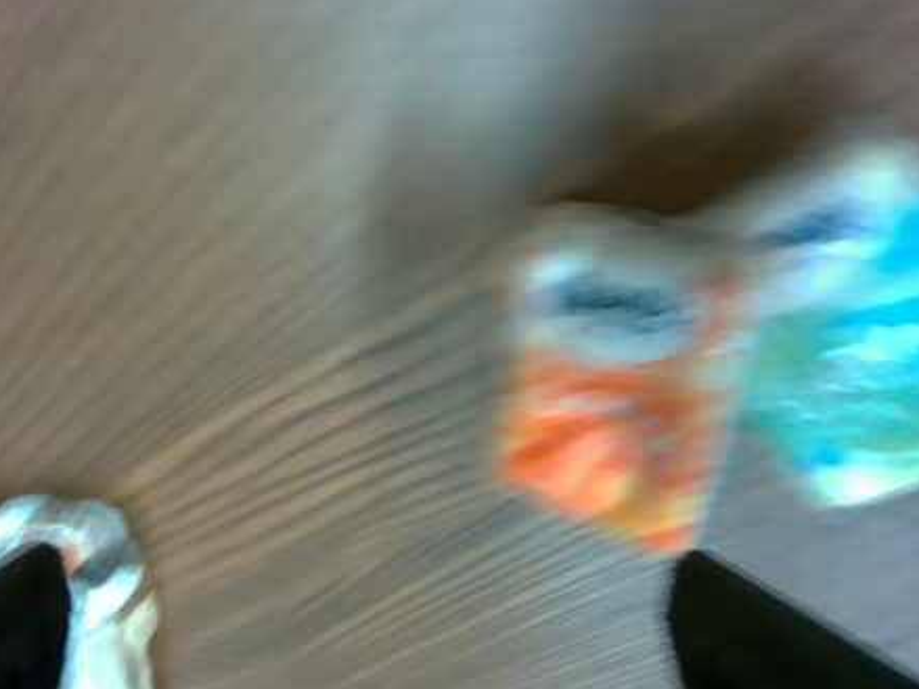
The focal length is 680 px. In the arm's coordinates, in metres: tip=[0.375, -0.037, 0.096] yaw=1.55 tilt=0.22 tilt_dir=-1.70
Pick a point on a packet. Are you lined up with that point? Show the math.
Packet: at (905, 373)
Where the gripper would land: (471, 311)
Error right in the picture ~ 0.094 m
Error up in the picture ~ 0.007 m (measured in the arm's xy plane; from this camera angle, the point appears below the landing spot)
Picture right, in the arm's axes = (cos(yaw), sin(yaw)) = (cos(1.55), sin(1.55)) = (0.021, 1.000)
Picture up, in the arm's axes = (-sin(yaw), cos(yaw)) = (-1.000, 0.021)
Move = error right * picture right + error up * picture up = 0.094 * (0.021, 1.000) + 0.007 * (-1.000, 0.021) = (-0.005, 0.094) m
Goal = tip + move = (0.375, -0.037) + (-0.005, 0.094) = (0.370, 0.057) m
Distance to move = sqrt((-0.005)**2 + 0.094**2) = 0.094 m
Lined up (within 0.02 m)? 0.094 >= 0.02, so no
